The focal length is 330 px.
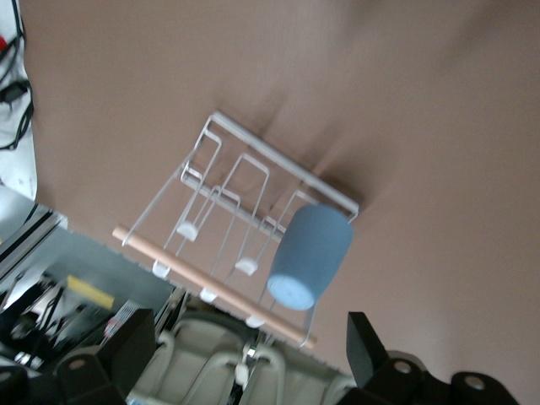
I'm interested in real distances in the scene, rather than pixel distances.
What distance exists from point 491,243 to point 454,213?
6.9 centimetres

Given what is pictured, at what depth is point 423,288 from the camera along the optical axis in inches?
20.02

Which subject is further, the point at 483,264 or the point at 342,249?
the point at 483,264

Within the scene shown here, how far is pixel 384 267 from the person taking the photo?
1.654ft

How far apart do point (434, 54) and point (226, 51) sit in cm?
20.5

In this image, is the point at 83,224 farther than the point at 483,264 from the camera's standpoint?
Yes

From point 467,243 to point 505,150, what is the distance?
14.3cm

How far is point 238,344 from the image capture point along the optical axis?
1521 mm

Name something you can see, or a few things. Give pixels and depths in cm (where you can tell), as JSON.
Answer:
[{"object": "light-blue cup", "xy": [310, 256], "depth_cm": 33.1}, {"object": "white wire rack", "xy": [245, 161]}]

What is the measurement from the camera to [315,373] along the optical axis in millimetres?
1277

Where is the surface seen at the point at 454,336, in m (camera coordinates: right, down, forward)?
(0.319, 0.228, 0.569)

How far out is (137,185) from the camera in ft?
1.779

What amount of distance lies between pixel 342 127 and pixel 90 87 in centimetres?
33.6

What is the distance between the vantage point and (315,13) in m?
0.299

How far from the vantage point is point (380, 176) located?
39.6 cm

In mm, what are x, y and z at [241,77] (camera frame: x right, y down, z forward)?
(-34, -143, 362)

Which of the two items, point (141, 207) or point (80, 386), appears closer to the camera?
point (80, 386)

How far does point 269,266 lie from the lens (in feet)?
1.935
